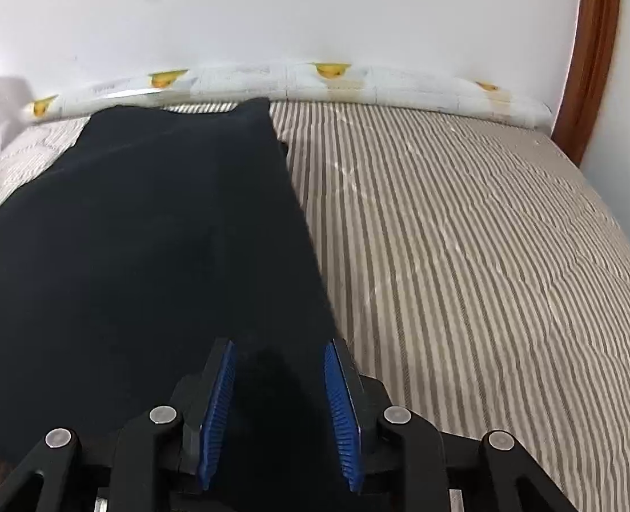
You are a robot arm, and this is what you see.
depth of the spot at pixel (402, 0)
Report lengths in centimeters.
Measured from the camera, the spot at pixel (402, 0) is 44.6 cm away.

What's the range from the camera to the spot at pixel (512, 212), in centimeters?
The spot at pixel (512, 212) lies at roughly 32.0 cm from the camera.

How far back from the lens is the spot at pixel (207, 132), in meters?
From the lens, the spot at pixel (207, 132) is about 0.288 m away.

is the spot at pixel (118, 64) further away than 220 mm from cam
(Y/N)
Y

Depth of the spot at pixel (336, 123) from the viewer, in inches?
Relative to the camera, the spot at pixel (336, 123) sits at a depth of 17.1 in.

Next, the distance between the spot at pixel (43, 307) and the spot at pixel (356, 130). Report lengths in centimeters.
In the real scene, the spot at pixel (43, 307) and the spot at pixel (356, 130) are separated by 38.2 cm, point to point.

